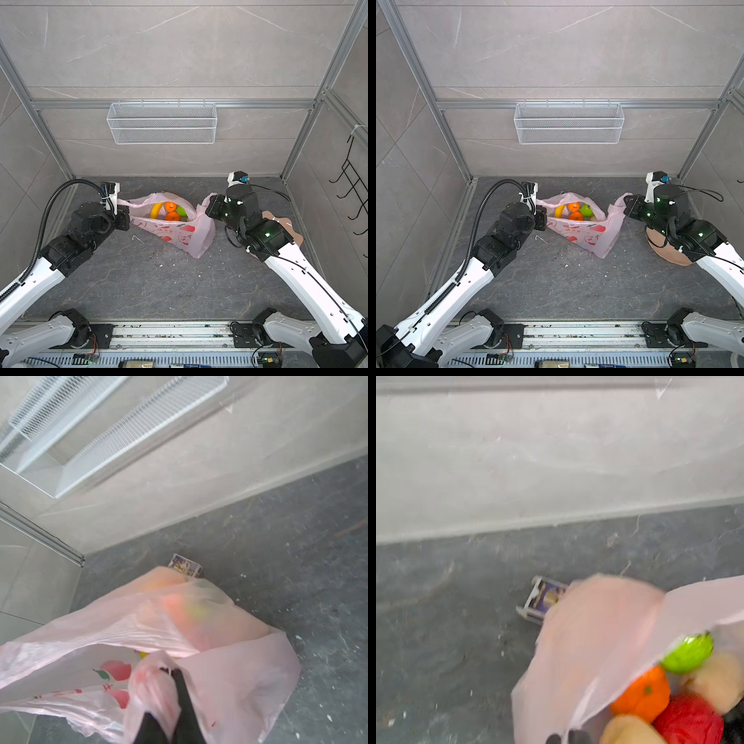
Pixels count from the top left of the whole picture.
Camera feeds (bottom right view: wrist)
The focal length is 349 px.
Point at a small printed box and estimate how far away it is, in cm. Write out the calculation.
Position in the image: (542, 596)
Edge pixels: (528, 620), (552, 579)
Apparent size = √((552 - 528)² + (620 - 579)²) = 48 px
Physical size ≈ 6.6 cm
Depth = focal length · physical size / apparent size = 349 · 6.6 / 48 = 48.0 cm
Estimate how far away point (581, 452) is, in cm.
57.3
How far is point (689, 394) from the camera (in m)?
0.56
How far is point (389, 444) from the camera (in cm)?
47.8
